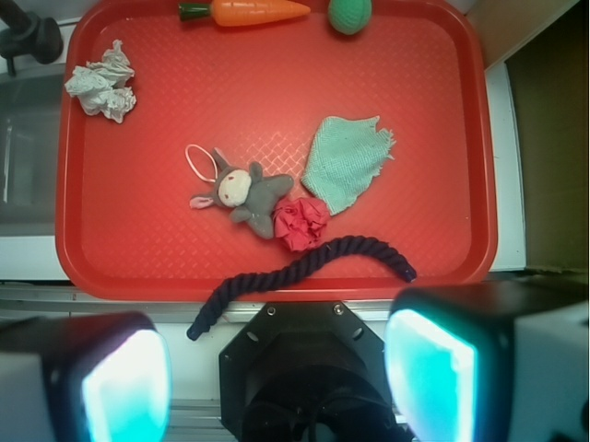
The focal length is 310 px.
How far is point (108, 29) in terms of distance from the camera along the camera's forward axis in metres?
0.29

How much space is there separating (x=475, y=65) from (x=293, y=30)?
191 millimetres

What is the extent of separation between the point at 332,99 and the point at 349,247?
14.4 cm

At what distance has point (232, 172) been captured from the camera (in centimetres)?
25.4

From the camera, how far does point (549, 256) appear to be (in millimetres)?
274

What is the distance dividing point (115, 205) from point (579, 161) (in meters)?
0.42

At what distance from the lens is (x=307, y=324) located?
10.73 inches

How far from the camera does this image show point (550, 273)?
274mm

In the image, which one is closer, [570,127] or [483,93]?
[570,127]

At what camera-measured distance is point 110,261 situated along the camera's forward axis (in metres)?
0.28

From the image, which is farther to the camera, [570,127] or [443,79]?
[443,79]

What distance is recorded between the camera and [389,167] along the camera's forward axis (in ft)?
0.96

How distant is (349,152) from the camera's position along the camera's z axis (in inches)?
10.74

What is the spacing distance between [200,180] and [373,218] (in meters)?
0.17

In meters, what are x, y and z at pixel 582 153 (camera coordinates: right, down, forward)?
(0.260, -0.062, 0.233)

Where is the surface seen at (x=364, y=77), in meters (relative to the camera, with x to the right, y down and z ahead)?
(0.084, -0.147, 0.297)

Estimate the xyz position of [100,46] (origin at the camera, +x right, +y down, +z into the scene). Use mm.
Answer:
(-181, -181, 289)

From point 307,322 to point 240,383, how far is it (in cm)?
8.2

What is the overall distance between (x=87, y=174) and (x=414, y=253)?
323mm

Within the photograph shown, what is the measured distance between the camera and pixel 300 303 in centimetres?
27.6
